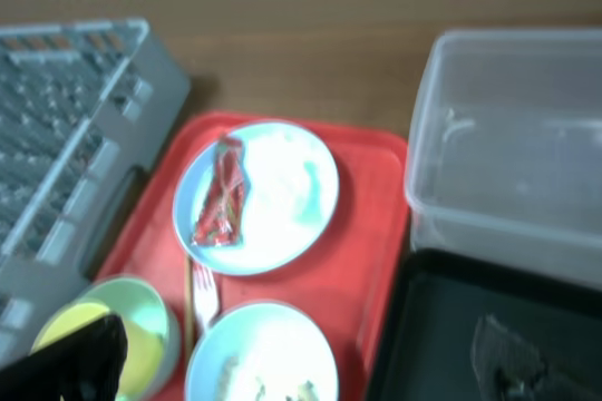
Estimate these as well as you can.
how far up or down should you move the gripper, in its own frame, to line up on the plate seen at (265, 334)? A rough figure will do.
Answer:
Nudge it 16 centimetres down.
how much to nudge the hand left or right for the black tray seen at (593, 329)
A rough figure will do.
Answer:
Estimate: 23 centimetres to the right.
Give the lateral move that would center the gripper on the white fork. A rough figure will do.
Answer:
From here, 9 centimetres to the left.
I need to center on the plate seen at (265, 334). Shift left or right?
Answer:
Hmm, left.
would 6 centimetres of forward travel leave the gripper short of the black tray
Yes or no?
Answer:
yes
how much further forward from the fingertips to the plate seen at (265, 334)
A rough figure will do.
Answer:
Around 16 centimetres to go.
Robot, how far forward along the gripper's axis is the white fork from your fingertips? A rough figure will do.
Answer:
Still 21 centimetres.
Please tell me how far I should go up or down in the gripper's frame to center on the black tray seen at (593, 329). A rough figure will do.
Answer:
Move 13 centimetres down.
